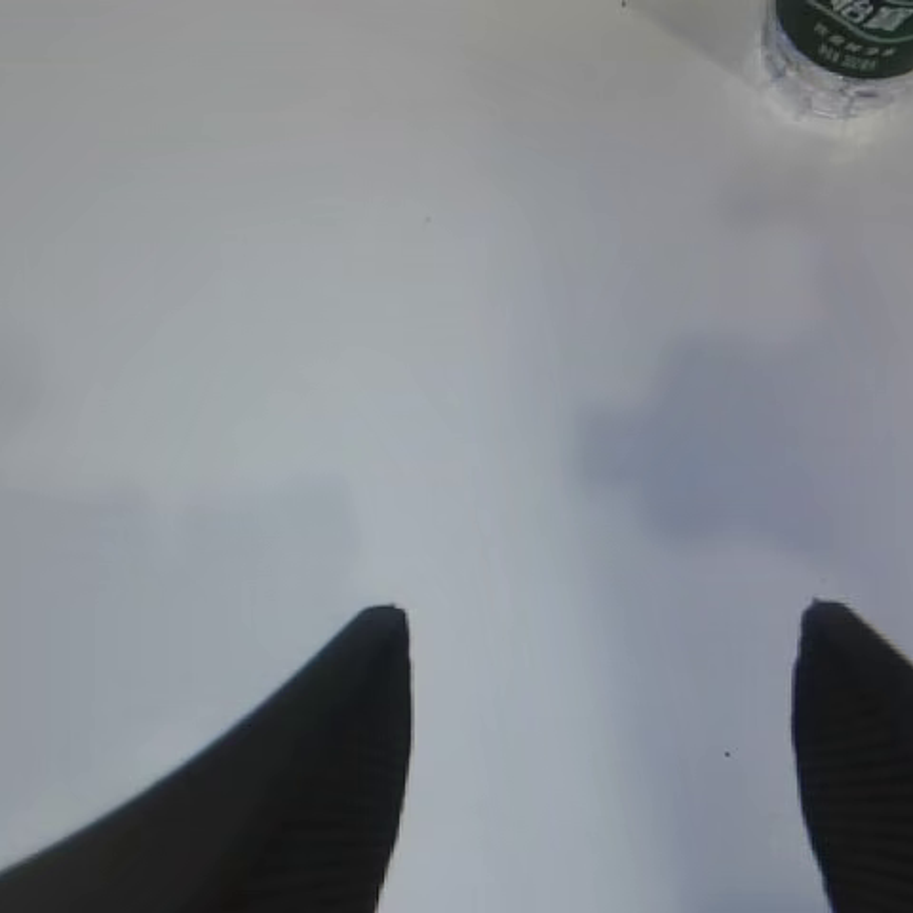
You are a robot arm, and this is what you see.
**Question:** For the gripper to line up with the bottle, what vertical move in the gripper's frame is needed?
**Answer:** Approximately 7.4 cm up.

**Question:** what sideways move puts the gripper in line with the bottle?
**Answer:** Best guess: 7.8 cm right.

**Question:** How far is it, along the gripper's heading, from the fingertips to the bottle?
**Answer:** 21.8 cm ahead.

